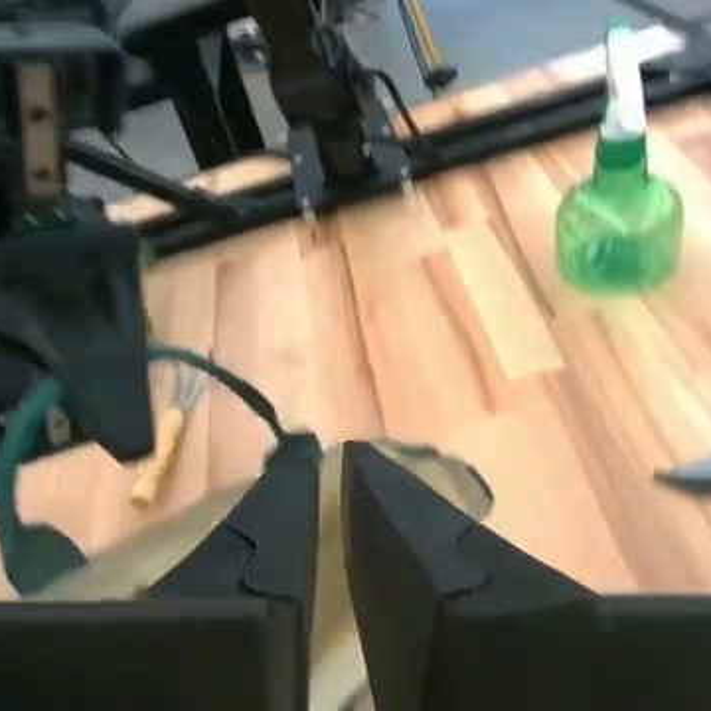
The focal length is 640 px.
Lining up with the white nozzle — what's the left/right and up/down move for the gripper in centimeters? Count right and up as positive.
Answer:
[22.7, 5.2]
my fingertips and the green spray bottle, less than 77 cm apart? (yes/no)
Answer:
yes
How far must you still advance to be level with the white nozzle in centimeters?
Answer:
36.0
